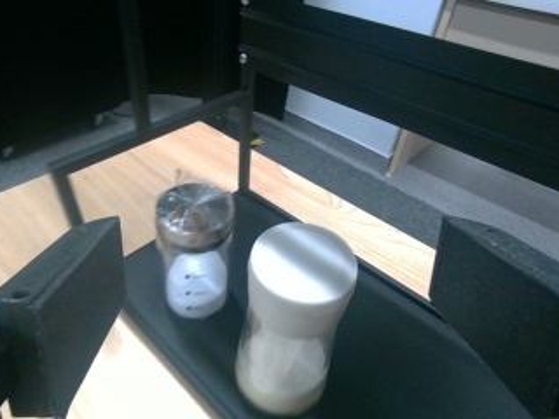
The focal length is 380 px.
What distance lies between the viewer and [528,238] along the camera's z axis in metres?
1.509

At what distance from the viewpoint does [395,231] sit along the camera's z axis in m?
0.479

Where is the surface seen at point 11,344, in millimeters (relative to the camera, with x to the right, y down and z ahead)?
(-44, 22, 58)

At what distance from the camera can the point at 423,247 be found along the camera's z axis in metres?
0.462

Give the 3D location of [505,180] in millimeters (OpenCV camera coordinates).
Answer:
(1018, -130, 1807)

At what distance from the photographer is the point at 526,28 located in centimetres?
119.1

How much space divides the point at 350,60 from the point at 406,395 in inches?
10.47

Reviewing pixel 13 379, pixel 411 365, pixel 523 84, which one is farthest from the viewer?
pixel 411 365

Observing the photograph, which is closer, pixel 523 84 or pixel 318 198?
pixel 523 84

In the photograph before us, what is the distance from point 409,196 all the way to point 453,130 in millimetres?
1452

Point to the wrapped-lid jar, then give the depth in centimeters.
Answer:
(194, 250), 29.5 centimeters

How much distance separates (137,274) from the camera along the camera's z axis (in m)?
0.370

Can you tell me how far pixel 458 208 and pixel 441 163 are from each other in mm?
355

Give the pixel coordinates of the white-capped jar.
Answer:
[296, 322]

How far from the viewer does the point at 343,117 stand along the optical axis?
178.7 cm

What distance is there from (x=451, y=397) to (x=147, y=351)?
253 millimetres

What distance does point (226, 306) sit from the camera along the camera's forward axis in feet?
1.166

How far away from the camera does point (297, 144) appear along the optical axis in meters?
1.923

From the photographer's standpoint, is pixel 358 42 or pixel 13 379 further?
pixel 358 42
